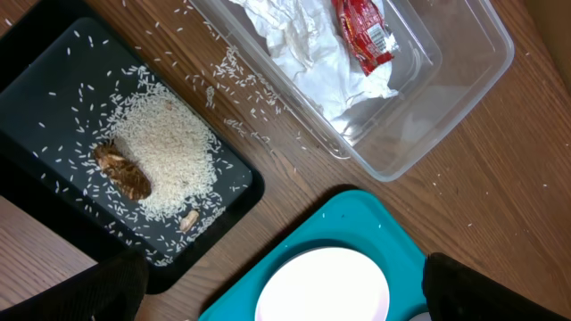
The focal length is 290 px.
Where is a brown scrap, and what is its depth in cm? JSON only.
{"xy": [124, 169], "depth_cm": 30.4}
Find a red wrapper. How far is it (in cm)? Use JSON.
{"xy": [365, 33], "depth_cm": 32.1}
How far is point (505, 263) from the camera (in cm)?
46.5
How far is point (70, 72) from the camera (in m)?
0.290
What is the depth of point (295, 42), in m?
0.300
